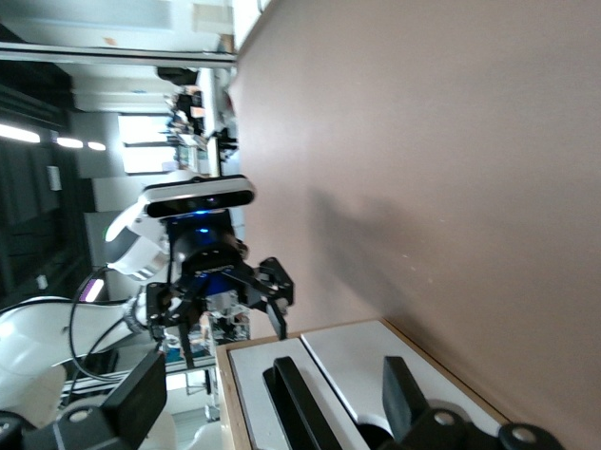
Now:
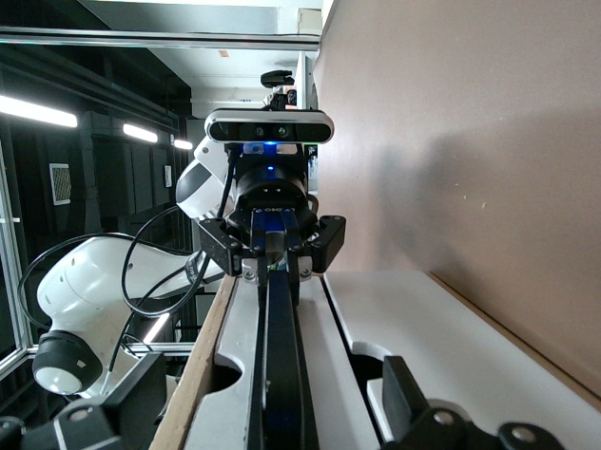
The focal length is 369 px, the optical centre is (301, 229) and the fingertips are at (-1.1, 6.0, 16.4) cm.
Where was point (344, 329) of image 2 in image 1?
[344, 401]
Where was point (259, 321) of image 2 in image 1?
[276, 406]
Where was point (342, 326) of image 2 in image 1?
[341, 397]
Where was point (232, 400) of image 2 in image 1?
out of view
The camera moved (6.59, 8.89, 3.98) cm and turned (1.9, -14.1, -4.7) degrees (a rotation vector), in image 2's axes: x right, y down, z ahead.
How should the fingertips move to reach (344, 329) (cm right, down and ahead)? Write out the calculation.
Same point in image 1: (344, 401)
Lens distortion: small
Corrected for the turn = (344, 401) rotated by (-1.9, 14.1, 4.7) degrees = (426, 434)
Shift in y = 434 - 329 = 105 px
Pixels from centre = 434 - 229 = 205 px
Depth = (focal length * move down - pixels from centre * move ahead) / shift = (369 * 8.89 - 205 * 3.98) / 105 = (3280.41 - 815.9) / 105 = 2464.51 / 105 = 23.5 cm
Right of the camera = (x - centre x) * depth / focal length = (344 - 301) * 23.5 / 369 = 2.7 cm
Down from the camera = (y - centre y) * depth / focal length = (329 - 229) * 23.5 / 369 = 6.4 cm
Offset = (right, down, depth) - fingertips = (2.7, 6.4, 23.5) - (-1.1, 6.0, 16.4) = (3.8, 0.4, 7.1) cm
If I closed now, would that point be between the fingertips? no
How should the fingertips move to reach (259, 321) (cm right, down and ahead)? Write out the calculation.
Same point in image 1: (276, 406)
Lens distortion: small
Corrected for the turn = (276, 406) rotated by (-1.9, 14.1, 4.7) degrees = (352, 424)
Shift in y = 424 - 321 = 103 px
Pixels from centre = 424 - 229 = 195 px
Depth = (focal length * move down - pixels from centre * move ahead) / shift = (369 * 8.89 - 195 * 3.98) / 103 = (3280.41 - 776.1) / 103 = 2504.31 / 103 = 24.3 cm
Right of the camera = (x - centre x) * depth / focal length = (259 - 301) * 24.3 / 369 = -2.8 cm
Down from the camera = (y - centre y) * depth / focal length = (321 - 229) * 24.3 / 369 = 6.1 cm
Offset = (right, down, depth) - fingertips = (-2.8, 6.1, 24.3) - (-1.1, 6.0, 16.4) = (-1.7, 0.1, 7.9) cm
If I closed now, would that point be between the fingertips? no
